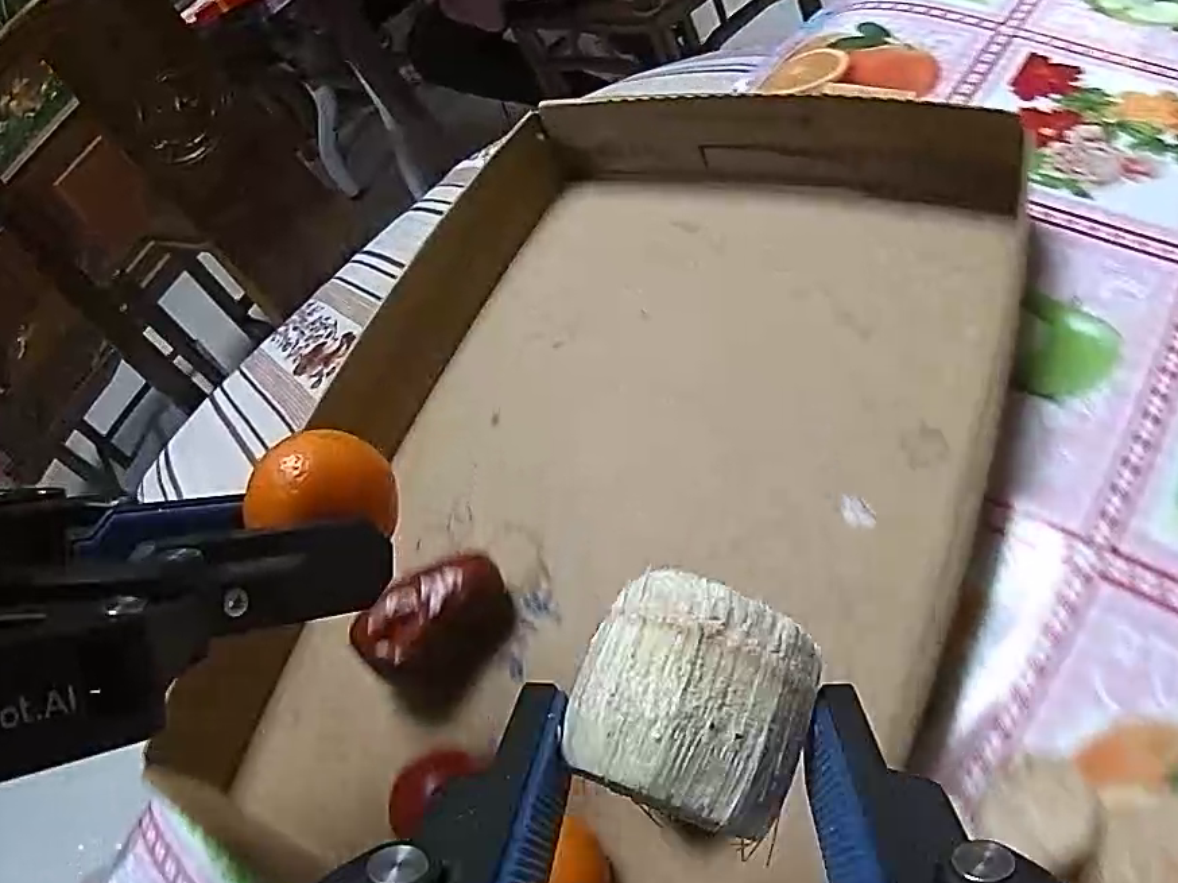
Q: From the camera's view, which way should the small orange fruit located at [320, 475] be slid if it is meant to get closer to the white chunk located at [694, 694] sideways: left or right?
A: Right.
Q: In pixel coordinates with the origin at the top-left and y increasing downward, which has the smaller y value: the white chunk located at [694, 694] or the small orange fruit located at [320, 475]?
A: The small orange fruit.
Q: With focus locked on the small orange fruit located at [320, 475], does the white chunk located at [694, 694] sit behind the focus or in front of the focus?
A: In front of the focus.
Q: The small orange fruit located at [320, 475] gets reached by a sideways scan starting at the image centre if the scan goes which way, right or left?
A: Left.
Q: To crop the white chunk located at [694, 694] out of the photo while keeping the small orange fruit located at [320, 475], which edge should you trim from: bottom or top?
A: Bottom.
